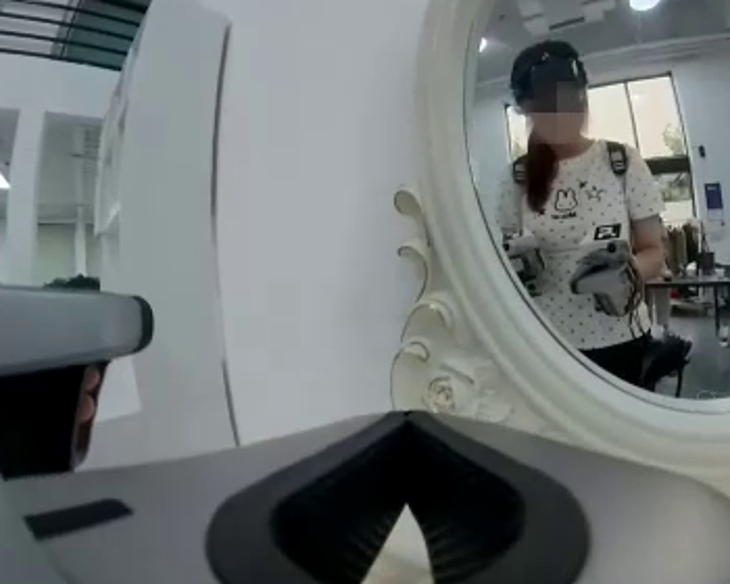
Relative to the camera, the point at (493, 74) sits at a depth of 0.267 m.
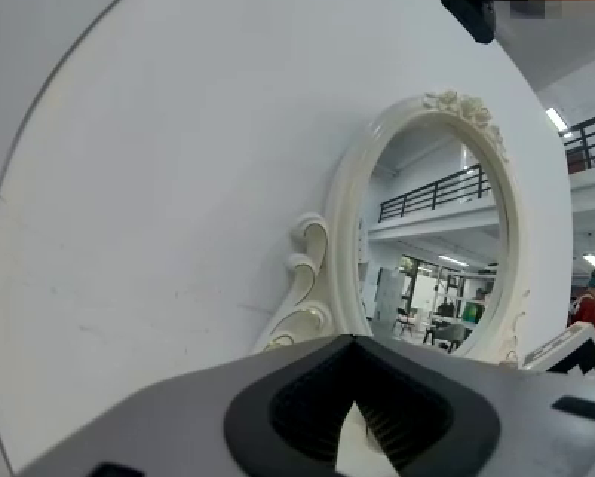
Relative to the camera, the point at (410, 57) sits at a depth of 0.428 m.
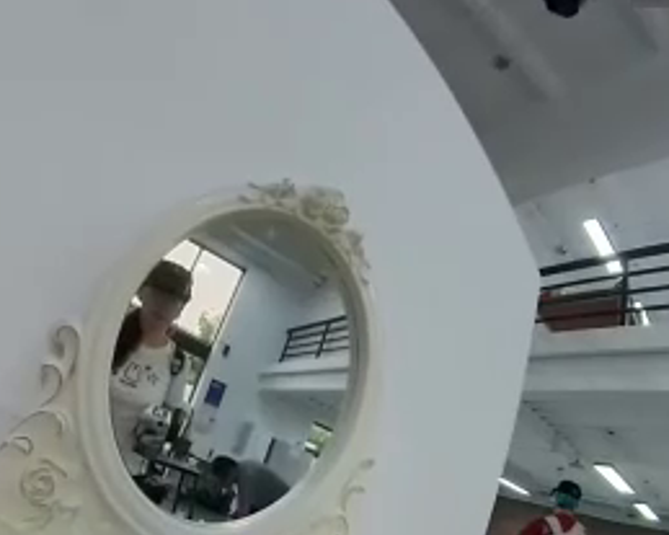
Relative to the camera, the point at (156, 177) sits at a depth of 0.656 m.
